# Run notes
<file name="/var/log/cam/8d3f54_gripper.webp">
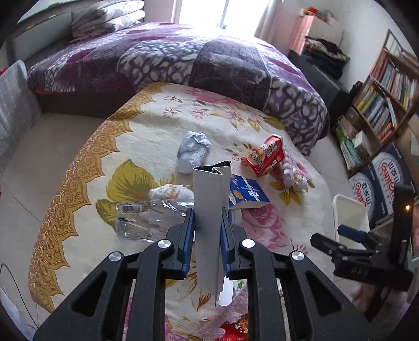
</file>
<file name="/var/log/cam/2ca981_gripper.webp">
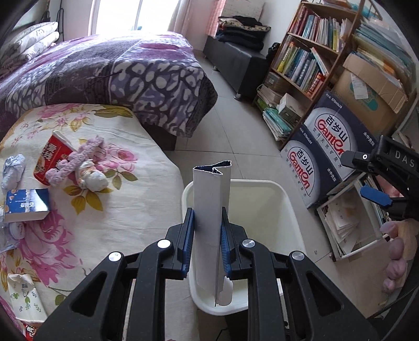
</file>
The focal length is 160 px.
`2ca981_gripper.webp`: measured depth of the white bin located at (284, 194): 31.4 cm
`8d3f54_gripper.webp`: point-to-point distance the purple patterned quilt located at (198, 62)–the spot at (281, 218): 49.5 cm
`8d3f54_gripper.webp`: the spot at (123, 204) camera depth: 19.0 cm
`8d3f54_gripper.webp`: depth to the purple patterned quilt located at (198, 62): 42.9 cm
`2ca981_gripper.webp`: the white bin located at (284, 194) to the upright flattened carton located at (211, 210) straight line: 26.8 cm
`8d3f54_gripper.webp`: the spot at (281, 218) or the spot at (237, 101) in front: the spot at (281, 218)
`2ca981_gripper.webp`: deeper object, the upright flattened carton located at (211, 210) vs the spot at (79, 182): the spot at (79, 182)
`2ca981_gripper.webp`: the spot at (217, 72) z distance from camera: 149.1 cm
